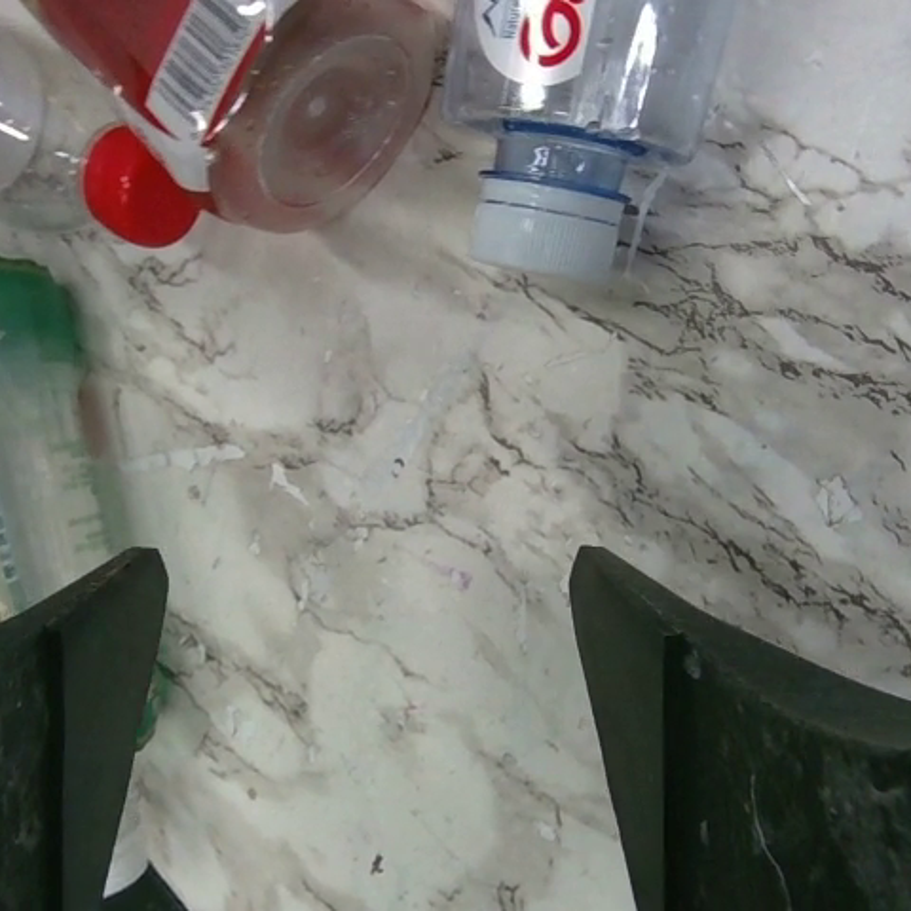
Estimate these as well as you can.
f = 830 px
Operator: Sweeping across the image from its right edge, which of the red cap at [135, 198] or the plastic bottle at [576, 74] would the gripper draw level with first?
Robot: the plastic bottle
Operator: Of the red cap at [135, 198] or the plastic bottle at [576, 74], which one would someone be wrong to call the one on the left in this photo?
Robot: the plastic bottle
